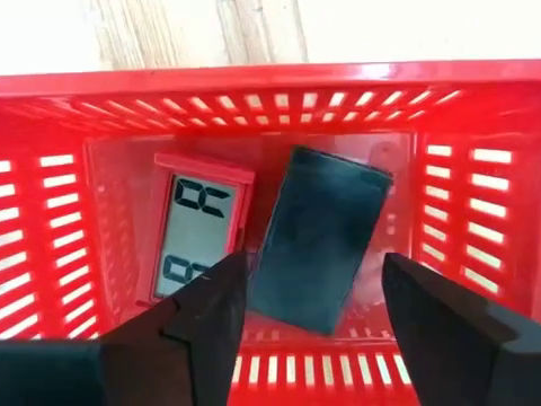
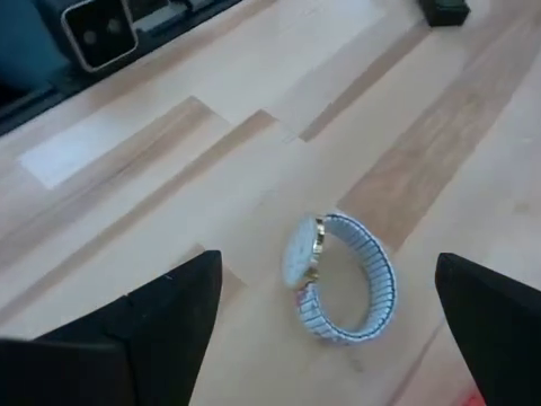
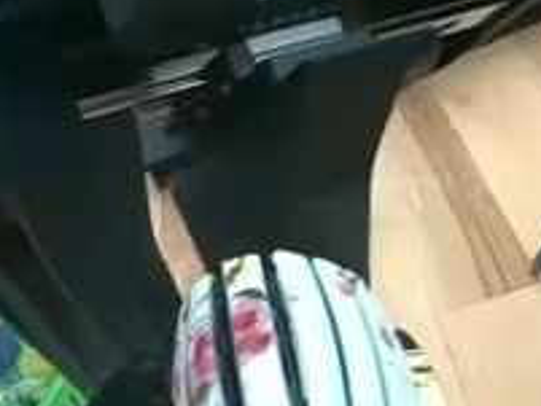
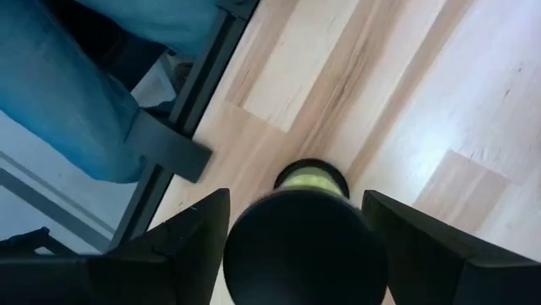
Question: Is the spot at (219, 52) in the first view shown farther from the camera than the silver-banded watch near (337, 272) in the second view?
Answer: No

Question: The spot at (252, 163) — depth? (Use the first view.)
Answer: 5.4 inches

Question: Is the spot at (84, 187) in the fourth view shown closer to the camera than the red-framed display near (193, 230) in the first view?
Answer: No

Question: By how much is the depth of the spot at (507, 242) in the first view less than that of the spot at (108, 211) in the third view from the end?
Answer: 5.1 inches

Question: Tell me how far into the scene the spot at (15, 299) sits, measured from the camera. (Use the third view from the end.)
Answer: 7.6 inches

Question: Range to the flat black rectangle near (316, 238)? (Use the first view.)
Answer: 4.9 inches

